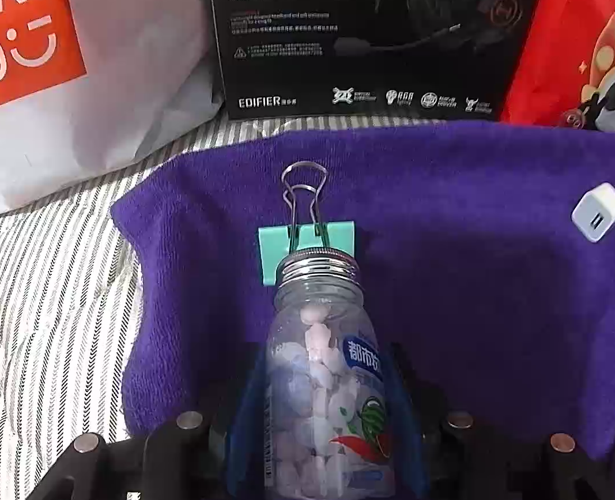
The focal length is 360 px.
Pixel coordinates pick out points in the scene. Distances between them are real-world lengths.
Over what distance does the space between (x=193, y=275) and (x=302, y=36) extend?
157mm

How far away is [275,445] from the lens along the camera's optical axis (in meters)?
0.085

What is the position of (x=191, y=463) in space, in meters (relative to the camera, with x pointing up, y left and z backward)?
(-0.046, 0.026, -0.064)

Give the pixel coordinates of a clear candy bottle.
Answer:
(326,399)

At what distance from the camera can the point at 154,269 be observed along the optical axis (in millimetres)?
132

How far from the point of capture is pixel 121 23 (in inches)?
5.15

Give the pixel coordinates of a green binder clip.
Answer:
(306,243)

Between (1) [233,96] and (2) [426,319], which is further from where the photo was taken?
(1) [233,96]

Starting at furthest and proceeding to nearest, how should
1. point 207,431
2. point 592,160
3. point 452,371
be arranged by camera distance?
point 592,160, point 452,371, point 207,431

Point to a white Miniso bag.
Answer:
(41, 30)

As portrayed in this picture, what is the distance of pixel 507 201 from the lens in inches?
7.48

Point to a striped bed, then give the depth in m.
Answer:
(35,289), 0.166 m

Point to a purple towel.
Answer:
[473, 278]

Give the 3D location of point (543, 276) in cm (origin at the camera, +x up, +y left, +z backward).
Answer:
(-1.3, -12.7, -16.0)

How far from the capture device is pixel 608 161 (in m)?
0.192

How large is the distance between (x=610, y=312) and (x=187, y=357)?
21.7cm

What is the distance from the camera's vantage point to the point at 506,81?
0.701 feet

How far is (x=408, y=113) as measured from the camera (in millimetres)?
241

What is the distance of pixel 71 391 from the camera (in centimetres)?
13.5

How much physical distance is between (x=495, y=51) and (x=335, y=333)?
226 millimetres

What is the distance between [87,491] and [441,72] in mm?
273

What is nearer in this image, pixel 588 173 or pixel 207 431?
pixel 207 431
